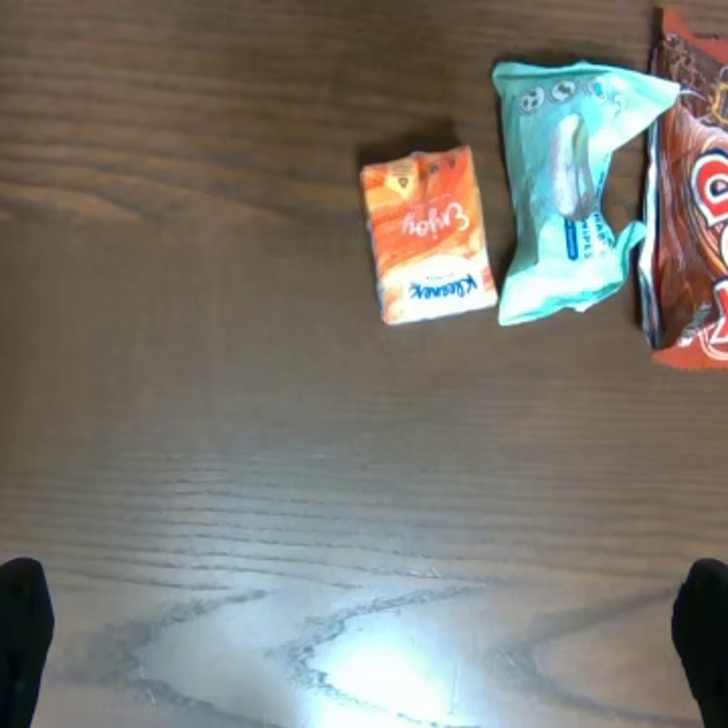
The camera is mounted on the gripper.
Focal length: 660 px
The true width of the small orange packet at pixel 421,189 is 1.9 inches.
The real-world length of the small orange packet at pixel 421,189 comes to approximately 2.9 inches.
